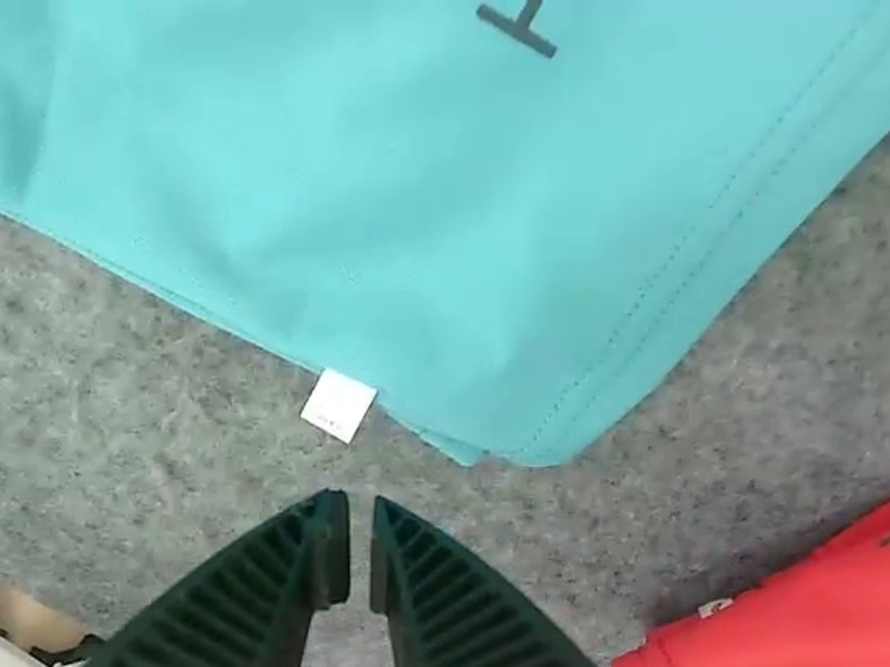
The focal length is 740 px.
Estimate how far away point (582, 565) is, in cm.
22.4
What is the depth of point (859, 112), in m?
0.156
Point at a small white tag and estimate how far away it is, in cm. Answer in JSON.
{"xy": [337, 404], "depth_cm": 20.2}
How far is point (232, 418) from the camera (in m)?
0.208
